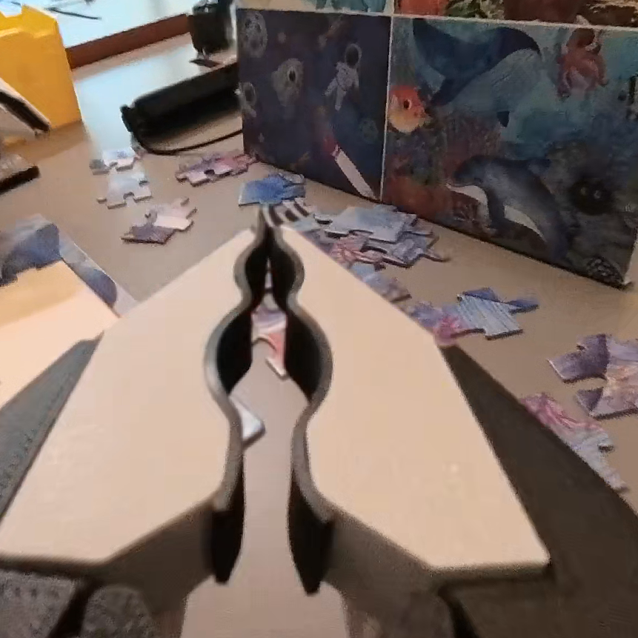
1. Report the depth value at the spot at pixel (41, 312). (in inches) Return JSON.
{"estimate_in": 13.2}
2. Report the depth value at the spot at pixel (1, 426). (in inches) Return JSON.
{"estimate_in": 3.1}
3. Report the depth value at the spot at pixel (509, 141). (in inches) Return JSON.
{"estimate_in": 11.9}
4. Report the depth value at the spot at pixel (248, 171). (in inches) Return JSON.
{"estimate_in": 17.8}
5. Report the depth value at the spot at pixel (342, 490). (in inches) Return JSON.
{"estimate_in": 2.9}
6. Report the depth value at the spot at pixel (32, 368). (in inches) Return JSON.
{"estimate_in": 11.7}
